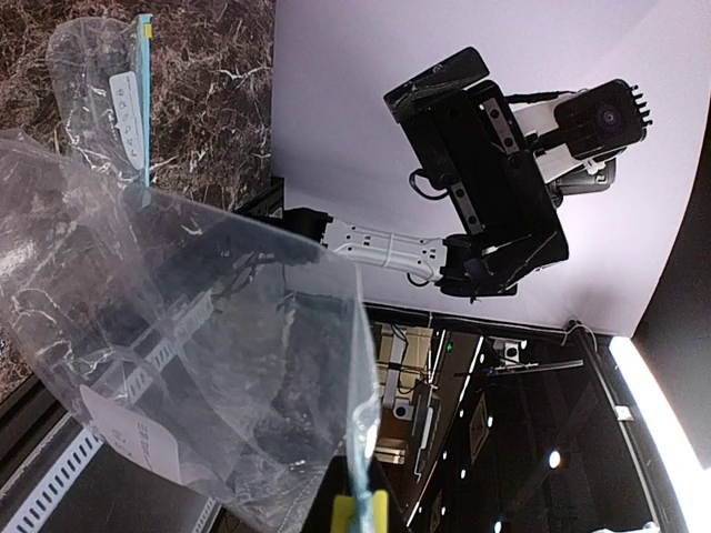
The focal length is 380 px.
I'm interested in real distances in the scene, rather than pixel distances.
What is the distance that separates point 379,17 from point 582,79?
1.379 feet

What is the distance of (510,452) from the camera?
158.12 inches

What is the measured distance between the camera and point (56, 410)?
0.840ft

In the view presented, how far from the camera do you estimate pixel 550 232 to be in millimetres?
208

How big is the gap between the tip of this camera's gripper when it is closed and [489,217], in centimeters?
19.6

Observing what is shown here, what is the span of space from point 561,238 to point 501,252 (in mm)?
39

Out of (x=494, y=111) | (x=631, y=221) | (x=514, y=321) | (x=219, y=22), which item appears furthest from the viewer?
(x=514, y=321)

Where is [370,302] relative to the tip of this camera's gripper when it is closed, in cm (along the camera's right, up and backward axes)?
(5.5, -2.7, -79.7)

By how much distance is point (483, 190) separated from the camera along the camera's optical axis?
23.6cm

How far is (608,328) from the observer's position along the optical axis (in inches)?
31.72

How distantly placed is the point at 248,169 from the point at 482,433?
16.358ft

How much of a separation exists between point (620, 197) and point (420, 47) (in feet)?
1.73

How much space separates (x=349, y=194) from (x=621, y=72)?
646mm

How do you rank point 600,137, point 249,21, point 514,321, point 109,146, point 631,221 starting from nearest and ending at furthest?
point 600,137
point 109,146
point 249,21
point 631,221
point 514,321

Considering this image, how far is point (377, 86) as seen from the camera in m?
0.69

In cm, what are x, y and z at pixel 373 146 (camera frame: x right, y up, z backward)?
(5.6, 24.6, -74.1)

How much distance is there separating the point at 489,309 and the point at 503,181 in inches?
26.67

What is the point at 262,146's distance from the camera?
66.4 centimetres

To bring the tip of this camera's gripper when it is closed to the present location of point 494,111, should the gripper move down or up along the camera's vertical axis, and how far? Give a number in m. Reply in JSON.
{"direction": "up", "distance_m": 0.152}

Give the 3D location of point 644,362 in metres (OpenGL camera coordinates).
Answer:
(0.573, -0.181, -0.559)

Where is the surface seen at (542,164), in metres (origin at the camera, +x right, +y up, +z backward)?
(0.125, 0.066, -0.215)

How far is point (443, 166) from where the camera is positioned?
0.23 m

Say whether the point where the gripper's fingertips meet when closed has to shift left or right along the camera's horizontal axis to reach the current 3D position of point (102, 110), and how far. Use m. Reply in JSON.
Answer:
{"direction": "left", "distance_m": 0.212}

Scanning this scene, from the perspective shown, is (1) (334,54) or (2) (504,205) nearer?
(2) (504,205)

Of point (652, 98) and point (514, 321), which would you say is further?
point (514, 321)

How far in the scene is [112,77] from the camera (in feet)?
0.82
